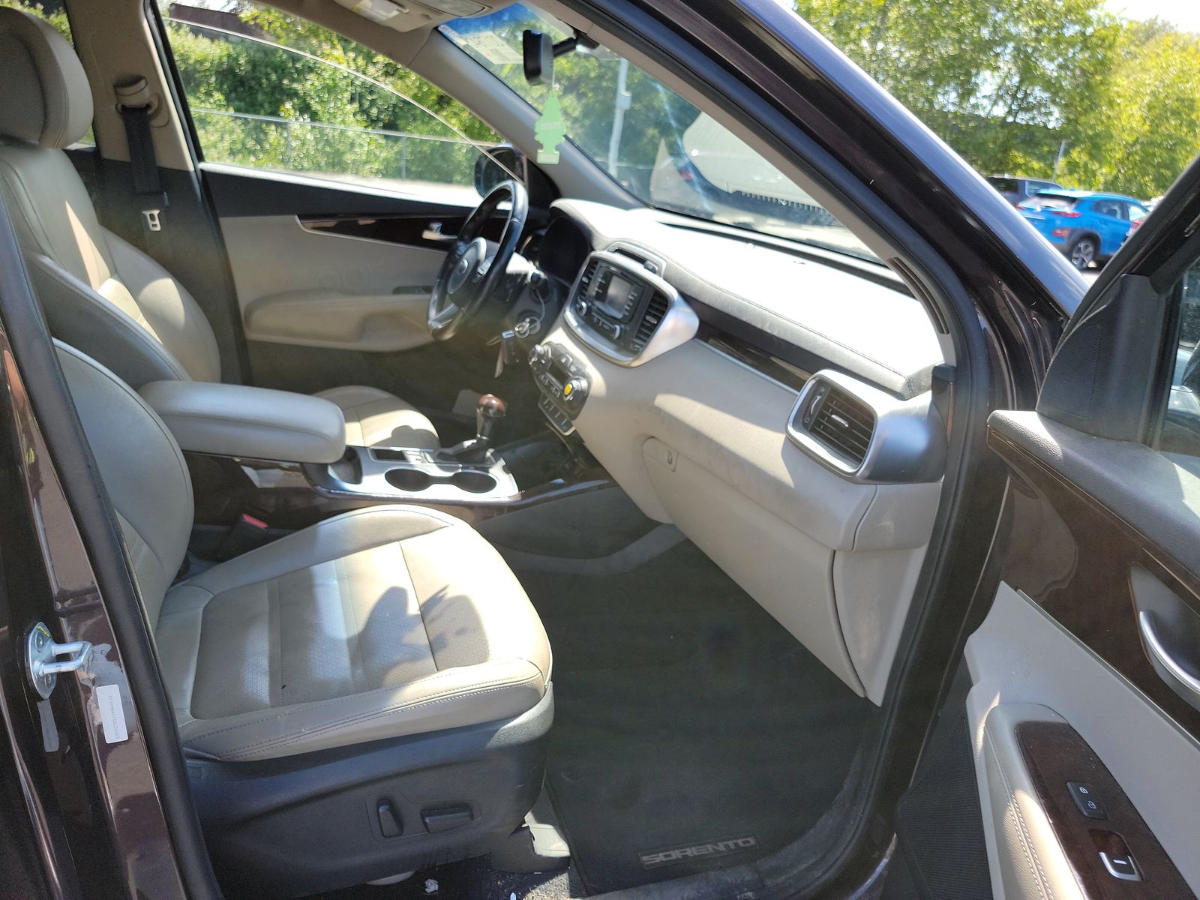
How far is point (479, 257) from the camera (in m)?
1.68
